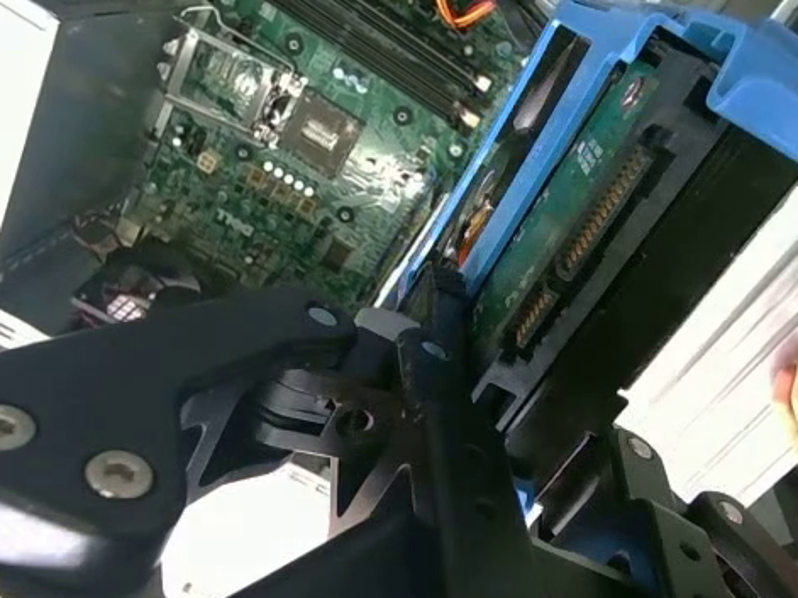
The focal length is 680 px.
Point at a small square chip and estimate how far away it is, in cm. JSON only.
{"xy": [321, 134], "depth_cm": 42.0}
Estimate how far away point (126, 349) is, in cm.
8.3
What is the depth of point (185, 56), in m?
0.379
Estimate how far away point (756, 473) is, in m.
0.563
